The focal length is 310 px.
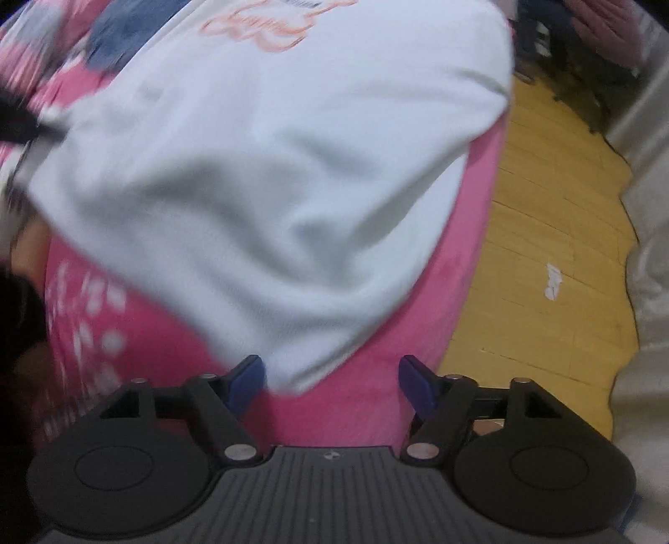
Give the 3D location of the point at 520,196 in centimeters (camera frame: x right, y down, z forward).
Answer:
(54.1, -26.1, 75.6)

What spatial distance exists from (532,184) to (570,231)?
18.0 centimetres

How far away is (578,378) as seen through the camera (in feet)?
1.99

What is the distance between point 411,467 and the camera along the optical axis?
5.2 cm

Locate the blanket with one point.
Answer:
[296, 349]

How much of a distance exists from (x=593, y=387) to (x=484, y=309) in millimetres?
419

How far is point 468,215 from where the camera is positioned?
0.20m

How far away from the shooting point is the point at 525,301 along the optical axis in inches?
26.55

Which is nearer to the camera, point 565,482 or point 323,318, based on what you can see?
point 565,482

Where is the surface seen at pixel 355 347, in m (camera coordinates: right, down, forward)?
(0.012, 0.032, 0.167)

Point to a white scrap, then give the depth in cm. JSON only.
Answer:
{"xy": [552, 281], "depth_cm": 68.2}

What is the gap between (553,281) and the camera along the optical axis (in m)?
0.68

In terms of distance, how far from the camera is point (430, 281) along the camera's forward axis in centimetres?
18.3

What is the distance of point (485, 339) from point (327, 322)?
2.035ft

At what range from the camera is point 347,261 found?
6.64 inches

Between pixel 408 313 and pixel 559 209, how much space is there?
0.89 metres

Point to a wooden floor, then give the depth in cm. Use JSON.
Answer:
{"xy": [551, 234], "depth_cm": 72.0}

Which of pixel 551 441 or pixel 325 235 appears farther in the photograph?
pixel 325 235

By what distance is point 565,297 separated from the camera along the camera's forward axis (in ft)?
2.19

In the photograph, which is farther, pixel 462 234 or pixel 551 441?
pixel 462 234
